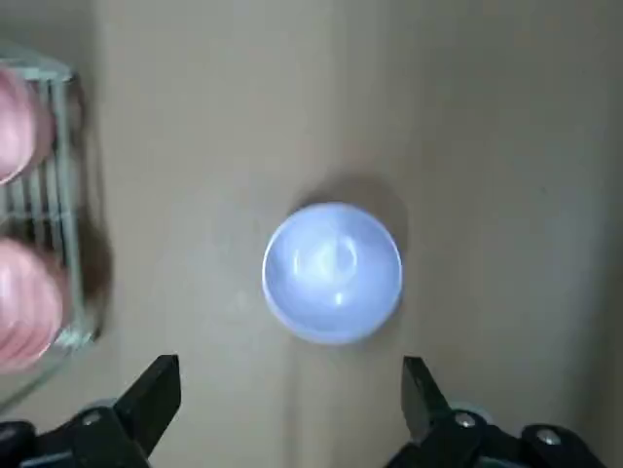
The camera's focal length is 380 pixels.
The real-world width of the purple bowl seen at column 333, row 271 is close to 0.142 metres.
